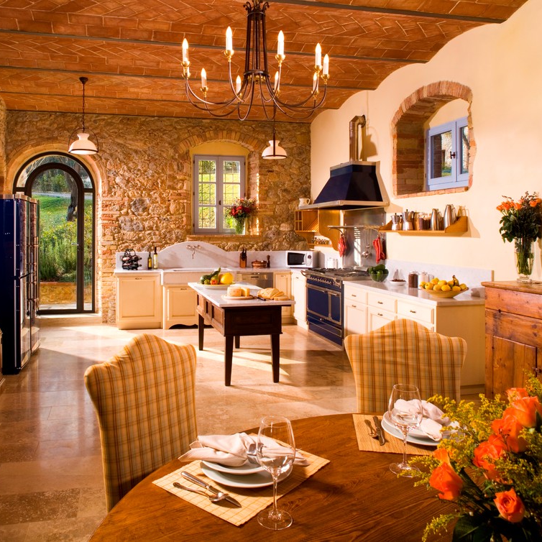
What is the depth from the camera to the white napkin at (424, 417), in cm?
172.1
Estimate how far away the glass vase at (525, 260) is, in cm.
437.1
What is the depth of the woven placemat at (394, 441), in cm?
169.9
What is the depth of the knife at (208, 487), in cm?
142.6
